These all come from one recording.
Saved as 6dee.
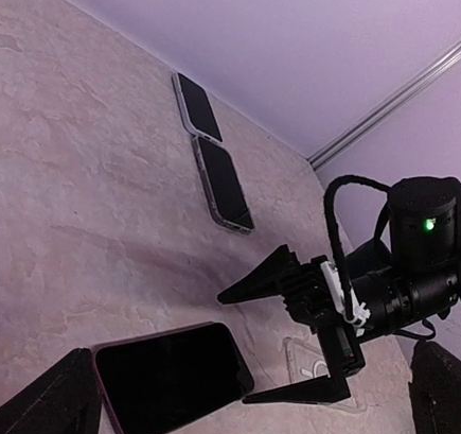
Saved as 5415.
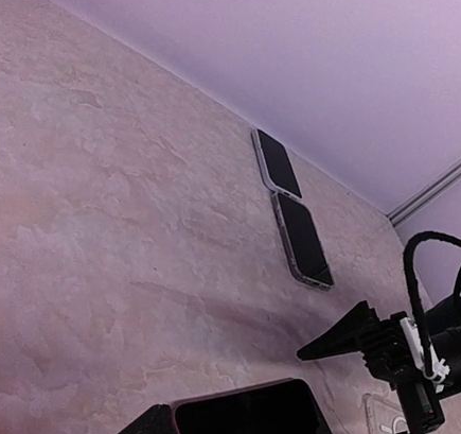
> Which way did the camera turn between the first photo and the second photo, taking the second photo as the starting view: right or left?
right
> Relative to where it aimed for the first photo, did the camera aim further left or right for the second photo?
left
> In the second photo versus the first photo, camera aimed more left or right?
left
